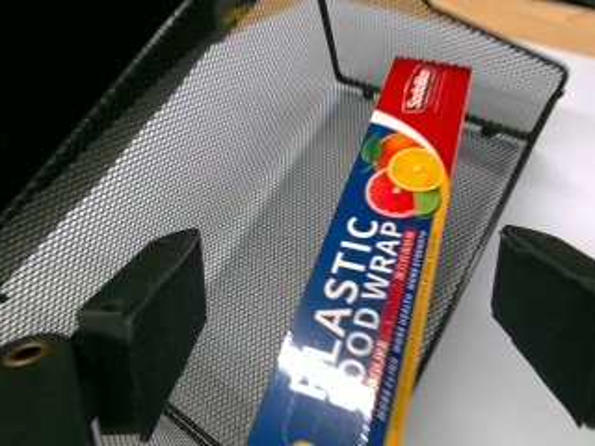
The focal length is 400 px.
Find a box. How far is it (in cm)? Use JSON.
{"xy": [341, 381], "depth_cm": 14.9}
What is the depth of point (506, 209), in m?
0.283
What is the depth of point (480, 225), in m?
0.280
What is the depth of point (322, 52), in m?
0.343
